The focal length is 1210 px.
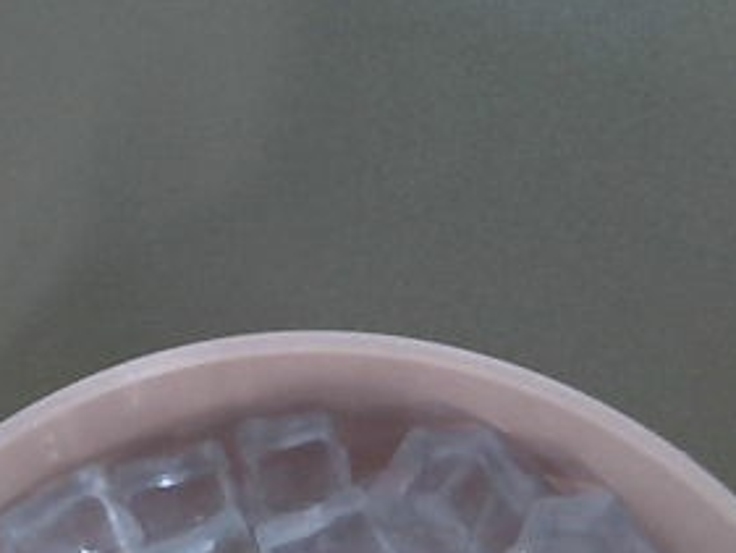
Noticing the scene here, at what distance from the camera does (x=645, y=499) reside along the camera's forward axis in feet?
0.74

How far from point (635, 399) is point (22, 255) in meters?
0.16

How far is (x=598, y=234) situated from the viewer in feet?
1.01

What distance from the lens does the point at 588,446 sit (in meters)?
0.22

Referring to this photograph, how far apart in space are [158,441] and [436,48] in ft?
0.42

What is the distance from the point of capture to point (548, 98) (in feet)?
1.02

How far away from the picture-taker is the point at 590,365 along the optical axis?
1.001 ft

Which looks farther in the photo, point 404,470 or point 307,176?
point 307,176

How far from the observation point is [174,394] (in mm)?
223

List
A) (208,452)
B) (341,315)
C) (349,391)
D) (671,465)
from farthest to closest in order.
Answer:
(341,315) > (208,452) > (349,391) > (671,465)

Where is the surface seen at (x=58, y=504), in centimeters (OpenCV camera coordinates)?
(-6.2, 4.6, 23.8)

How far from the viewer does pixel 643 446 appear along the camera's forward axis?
7.98 inches

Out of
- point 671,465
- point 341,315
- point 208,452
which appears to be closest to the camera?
point 671,465

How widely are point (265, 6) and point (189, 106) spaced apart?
1.27 inches

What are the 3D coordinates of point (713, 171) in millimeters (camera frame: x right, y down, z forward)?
(86, -26, 311)

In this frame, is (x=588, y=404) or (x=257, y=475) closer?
(x=588, y=404)

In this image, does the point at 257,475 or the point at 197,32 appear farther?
the point at 197,32

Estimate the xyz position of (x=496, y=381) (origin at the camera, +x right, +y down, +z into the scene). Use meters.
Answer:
(0.022, 0.018, 0.206)

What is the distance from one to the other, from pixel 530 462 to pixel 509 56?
11.7cm

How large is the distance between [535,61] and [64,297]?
0.440 ft

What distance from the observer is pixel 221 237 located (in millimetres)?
307

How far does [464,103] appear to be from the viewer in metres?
0.31
